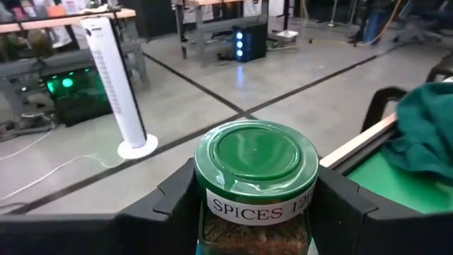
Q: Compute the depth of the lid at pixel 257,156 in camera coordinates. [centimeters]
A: ~8.2 centimeters
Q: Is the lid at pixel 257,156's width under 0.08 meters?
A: yep
